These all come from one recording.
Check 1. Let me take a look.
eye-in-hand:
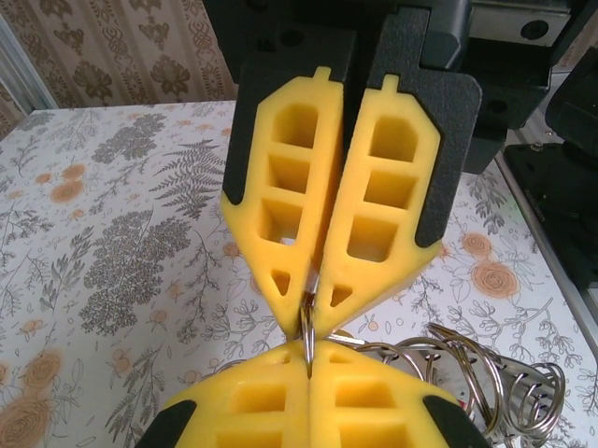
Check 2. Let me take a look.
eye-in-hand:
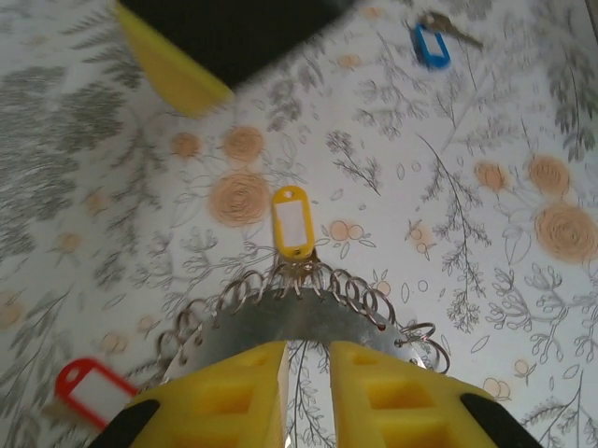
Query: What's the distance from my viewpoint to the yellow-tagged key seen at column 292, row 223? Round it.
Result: 9 inches, roughly.
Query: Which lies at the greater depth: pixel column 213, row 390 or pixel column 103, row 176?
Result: Pixel column 103, row 176 sits farther back.
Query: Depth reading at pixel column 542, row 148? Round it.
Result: About 10 inches.
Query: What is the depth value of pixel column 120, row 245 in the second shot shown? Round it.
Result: Its depth is about 9 inches.
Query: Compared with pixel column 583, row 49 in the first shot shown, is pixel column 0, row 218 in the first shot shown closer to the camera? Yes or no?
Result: yes
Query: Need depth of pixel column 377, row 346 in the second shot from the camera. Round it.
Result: The camera is 7 inches from pixel column 377, row 346 in the second shot.
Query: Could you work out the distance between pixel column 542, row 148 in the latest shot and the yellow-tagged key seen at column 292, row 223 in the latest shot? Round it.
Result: The distance is about 7 inches.
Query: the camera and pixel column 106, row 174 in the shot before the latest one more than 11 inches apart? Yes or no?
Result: yes
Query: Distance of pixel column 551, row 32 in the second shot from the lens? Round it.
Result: 11 inches, roughly.
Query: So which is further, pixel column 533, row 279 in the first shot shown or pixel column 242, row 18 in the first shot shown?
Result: Pixel column 533, row 279 in the first shot shown lies farther out.
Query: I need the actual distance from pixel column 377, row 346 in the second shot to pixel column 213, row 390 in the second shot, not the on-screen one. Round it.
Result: Roughly 5 inches in a straight line.
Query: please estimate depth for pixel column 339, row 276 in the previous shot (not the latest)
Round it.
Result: Looks like 3 inches.
